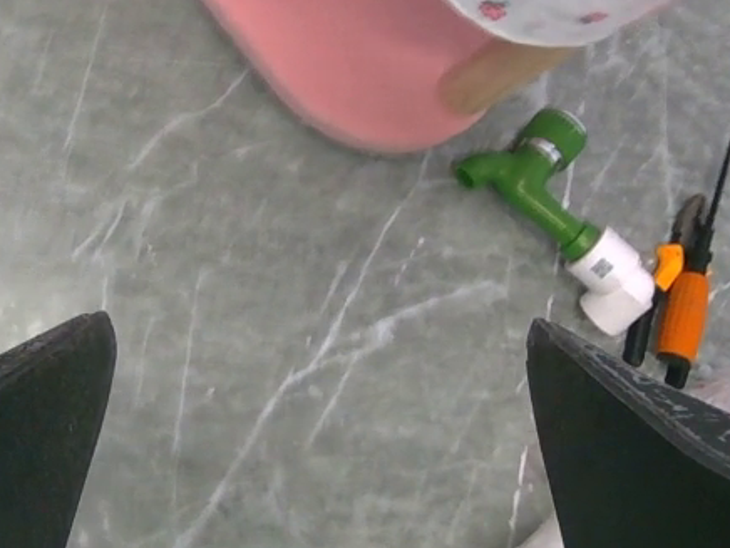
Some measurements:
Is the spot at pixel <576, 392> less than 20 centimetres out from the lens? Yes.
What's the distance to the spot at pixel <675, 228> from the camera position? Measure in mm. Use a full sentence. The spot at pixel <675, 228> has a depth from the camera of 530 millimetres.
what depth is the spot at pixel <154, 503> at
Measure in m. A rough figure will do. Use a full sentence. The range from the camera to the spot at pixel <154, 503> is 0.37 metres.
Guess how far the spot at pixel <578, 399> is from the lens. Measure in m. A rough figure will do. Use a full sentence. The spot at pixel <578, 399> sits 0.12 metres from the camera.
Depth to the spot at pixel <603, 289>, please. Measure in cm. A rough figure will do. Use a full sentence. The spot at pixel <603, 289> has a depth from the camera of 46 centimetres.
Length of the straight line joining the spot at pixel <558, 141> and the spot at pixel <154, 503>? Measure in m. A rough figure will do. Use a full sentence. The estimated distance from the spot at pixel <154, 503> to the spot at pixel <558, 141> is 0.32 metres.
